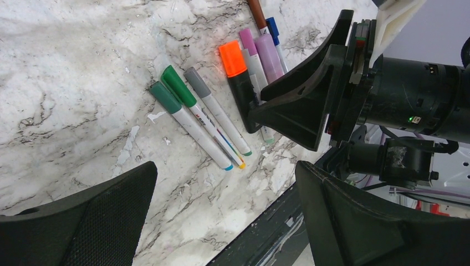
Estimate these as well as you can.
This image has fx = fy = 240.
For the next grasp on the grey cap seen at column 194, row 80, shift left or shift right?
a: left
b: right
a
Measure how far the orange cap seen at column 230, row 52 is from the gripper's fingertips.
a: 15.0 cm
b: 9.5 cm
a
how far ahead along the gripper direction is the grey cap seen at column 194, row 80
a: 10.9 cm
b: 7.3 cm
a
